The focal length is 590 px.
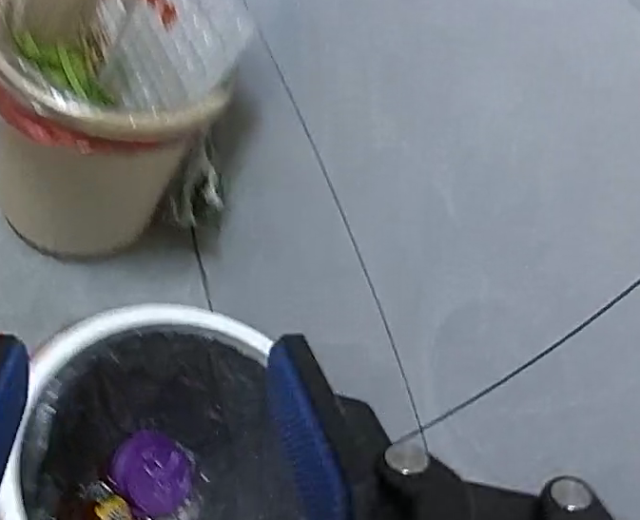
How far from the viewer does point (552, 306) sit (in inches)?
13.10

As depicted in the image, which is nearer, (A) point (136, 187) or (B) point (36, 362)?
(B) point (36, 362)

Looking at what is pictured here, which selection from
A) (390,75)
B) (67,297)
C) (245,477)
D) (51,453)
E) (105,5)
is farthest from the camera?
(67,297)

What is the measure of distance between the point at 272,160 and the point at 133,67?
190 millimetres

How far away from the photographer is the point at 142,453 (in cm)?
50.5

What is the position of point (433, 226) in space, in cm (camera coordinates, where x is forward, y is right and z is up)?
(42.0, 8.3, 2.2)

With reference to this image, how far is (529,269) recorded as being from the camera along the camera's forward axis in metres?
0.35

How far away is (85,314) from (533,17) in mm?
580

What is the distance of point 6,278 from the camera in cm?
63.3

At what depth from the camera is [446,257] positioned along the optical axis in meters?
0.41

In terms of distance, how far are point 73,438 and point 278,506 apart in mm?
179

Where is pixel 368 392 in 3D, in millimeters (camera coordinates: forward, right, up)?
(480, 44, -109)

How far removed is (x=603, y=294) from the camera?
302 mm

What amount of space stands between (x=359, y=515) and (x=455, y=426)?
339mm

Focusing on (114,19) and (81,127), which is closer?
(81,127)

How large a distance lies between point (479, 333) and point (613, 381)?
108 mm

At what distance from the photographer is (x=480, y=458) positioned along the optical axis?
0.38 metres

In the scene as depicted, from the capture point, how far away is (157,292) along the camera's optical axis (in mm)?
732

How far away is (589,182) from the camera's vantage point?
0.31m

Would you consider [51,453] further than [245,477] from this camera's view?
No

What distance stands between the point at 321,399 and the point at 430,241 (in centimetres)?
33.3

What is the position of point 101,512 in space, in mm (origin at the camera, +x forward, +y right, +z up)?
(433, -168, -217)

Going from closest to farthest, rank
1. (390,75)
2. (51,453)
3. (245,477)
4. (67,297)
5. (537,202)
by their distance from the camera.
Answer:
(537,202)
(51,453)
(390,75)
(245,477)
(67,297)
